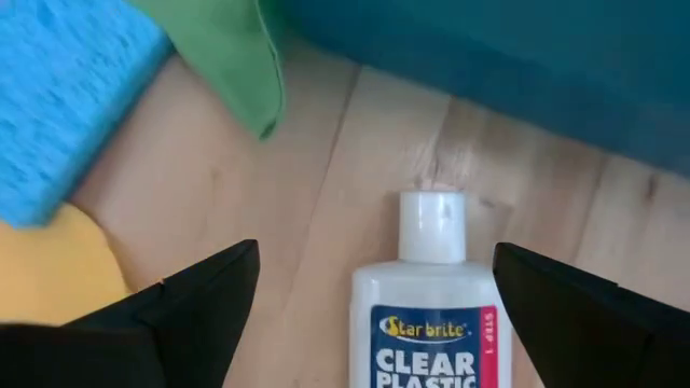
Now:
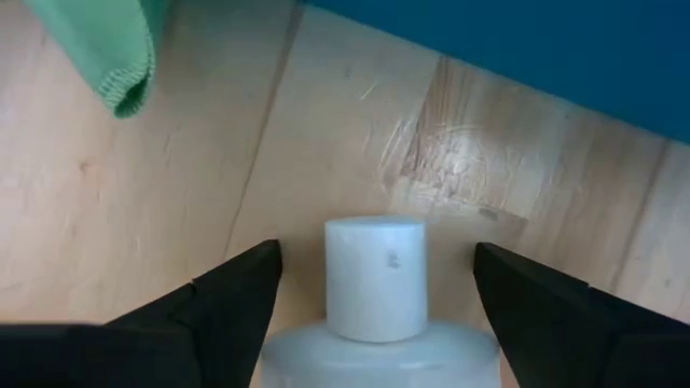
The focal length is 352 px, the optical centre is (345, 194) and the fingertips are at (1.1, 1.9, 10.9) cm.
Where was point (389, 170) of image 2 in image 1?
[418, 174]
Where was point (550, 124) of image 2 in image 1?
[527, 143]
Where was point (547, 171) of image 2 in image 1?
[526, 175]
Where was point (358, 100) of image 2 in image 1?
[397, 127]
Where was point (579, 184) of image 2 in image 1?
[549, 183]
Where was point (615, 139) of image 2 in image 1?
[571, 153]
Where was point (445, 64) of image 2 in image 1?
[455, 102]
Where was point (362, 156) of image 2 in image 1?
[400, 165]
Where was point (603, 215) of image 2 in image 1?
[565, 203]
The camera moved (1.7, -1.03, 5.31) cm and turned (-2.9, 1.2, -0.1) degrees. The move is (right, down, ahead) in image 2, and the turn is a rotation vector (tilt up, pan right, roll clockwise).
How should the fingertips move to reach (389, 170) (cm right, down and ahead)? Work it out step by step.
Same point in image 1: (418, 174)
Lens distortion: small
With the camera's turn undone = (418, 174) rotated by (2.9, -1.2, 0.1) degrees = (411, 156)
Disparity in x = 411 − 389 = 22 px
Pixels from centre = 411 − 345 = 66 px
Depth = (focal length × move right − pixels from centre × move ahead) / disparity = (352 × 1.7 − 66 × 5.31) / 22 = (598.4 − 350.46) / 22 = 247.94 / 22 = 11.3 cm
Right of the camera = (x − centre x) × depth / focal length = (389 − 345) × 11.3 / 352 = 1.4 cm
Down from the camera = (y − centre y) × depth / focal length = (170 − 194) × 11.3 / 352 = -0.8 cm
From the fingertips = (right, down, depth) − fingertips = (1.4, -0.8, 11.3) − (1.1, 1.9, 10.9) = (0.3, -2.7, 0.4) cm
Would the fingertips close on that exact spot? no
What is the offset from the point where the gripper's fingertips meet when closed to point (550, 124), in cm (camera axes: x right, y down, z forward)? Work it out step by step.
Same point in image 1: (527, 143)
Lens distortion: small
With the camera's turn undone = (527, 143) rotated by (2.9, -1.2, 0.1) degrees = (519, 126)
Disparity in x = 519 − 550 = -31 px
Pixels from centre = 519 − 345 = 174 px
Depth = (focal length × move right − pixels from centre × move ahead) / disparity = (352 × 1.7 − 174 × 5.31) / (-31) = (598.4 − 923.94) / (-31) = -325.54 / (-31) = 10.5 cm
Right of the camera = (x − centre x) × depth / focal length = (550 − 345) × 10.5 / 352 = 6.1 cm
Down from the camera = (y − centre y) × depth / focal length = (124 − 194) × 10.5 / 352 = -2.1 cm
From the fingertips = (right, down, depth) − fingertips = (6.1, -2.1, 10.5) − (1.1, 1.9, 10.9) = (5.0, -4.0, -0.4) cm
Would the fingertips close on that exact spot? no
